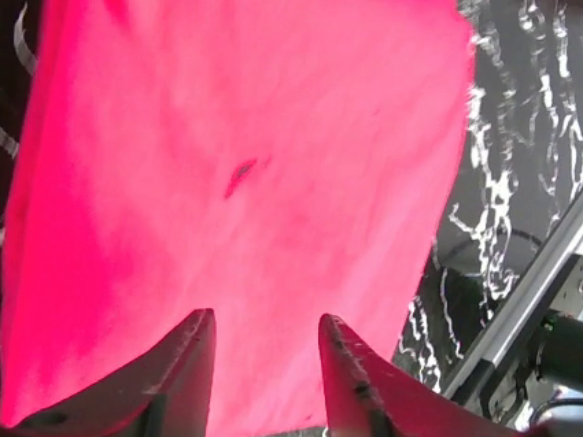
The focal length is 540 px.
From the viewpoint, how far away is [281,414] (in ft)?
0.812

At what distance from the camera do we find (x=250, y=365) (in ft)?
0.745

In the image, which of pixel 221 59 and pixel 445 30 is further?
pixel 445 30

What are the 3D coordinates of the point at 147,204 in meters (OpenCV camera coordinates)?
(-0.049, -0.005, 0.182)

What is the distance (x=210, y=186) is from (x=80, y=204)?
0.051m

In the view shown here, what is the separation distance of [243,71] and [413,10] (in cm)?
9.0

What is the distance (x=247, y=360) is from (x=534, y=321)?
1.167 ft

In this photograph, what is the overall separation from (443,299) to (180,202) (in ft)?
0.825

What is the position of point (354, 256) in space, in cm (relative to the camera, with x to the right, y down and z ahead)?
(3.0, 1.9, 25.8)

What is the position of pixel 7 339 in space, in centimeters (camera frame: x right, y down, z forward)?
(-8.4, 3.6, 15.2)

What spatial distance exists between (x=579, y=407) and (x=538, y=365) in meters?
0.076

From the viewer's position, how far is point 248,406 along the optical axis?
23.0 cm

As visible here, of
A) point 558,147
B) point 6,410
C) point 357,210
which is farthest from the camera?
point 558,147

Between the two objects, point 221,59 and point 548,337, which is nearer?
point 221,59

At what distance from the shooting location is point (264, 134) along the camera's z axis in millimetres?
213

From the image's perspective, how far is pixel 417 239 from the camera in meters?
0.288

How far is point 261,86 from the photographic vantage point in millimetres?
208

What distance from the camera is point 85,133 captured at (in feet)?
0.533

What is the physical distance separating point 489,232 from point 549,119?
4.69 inches

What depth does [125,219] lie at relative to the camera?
0.177 metres

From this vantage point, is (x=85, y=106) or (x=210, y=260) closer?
(x=85, y=106)

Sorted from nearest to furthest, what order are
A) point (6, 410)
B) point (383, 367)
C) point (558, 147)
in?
point (383, 367) < point (6, 410) < point (558, 147)

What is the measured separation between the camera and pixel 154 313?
0.190 metres
